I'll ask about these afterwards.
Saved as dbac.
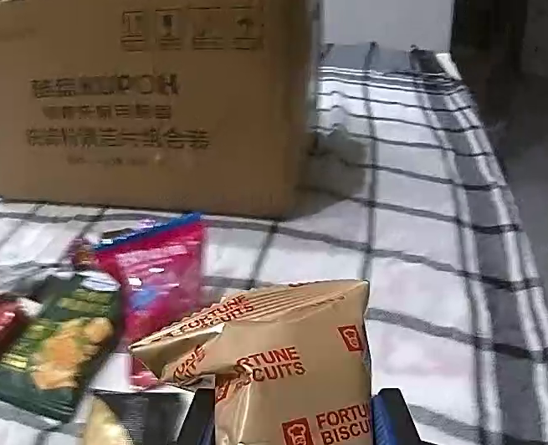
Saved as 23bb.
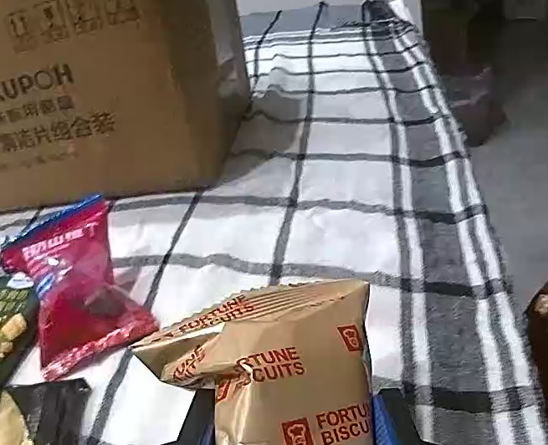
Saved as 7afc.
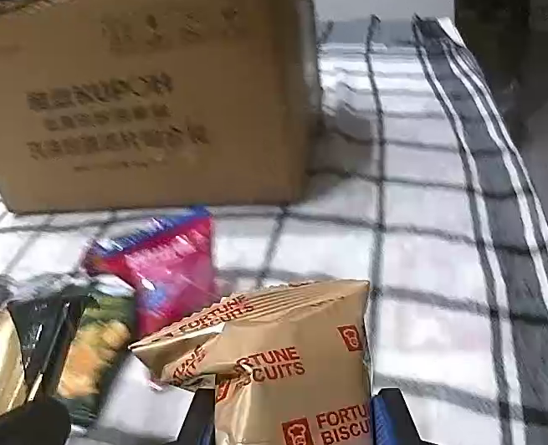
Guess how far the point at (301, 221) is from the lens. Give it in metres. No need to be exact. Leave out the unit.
0.31
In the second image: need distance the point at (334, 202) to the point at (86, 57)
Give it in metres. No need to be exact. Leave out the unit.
0.16
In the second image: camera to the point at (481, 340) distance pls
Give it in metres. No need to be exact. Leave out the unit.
0.18
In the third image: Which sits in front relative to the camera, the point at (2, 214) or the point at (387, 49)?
point at (2, 214)
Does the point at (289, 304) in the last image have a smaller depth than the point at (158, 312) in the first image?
yep
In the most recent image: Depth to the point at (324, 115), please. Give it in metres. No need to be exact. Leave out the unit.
0.43
